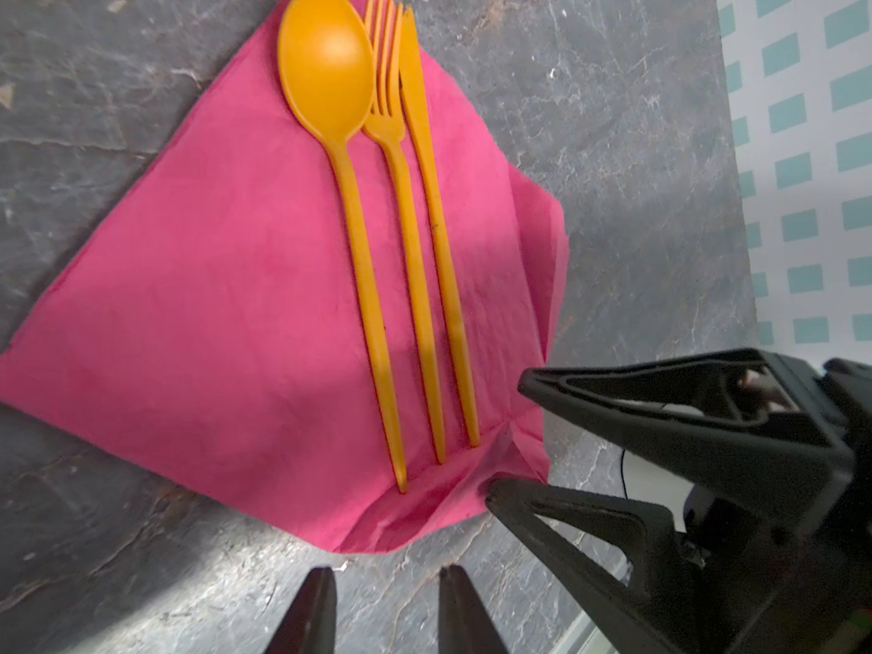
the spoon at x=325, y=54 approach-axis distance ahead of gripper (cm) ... 11.8
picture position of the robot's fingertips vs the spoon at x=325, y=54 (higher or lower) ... lower
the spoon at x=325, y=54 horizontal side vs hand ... left
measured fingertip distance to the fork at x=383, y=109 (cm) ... 16.9
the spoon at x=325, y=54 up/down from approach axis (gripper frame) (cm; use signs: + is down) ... -11.2
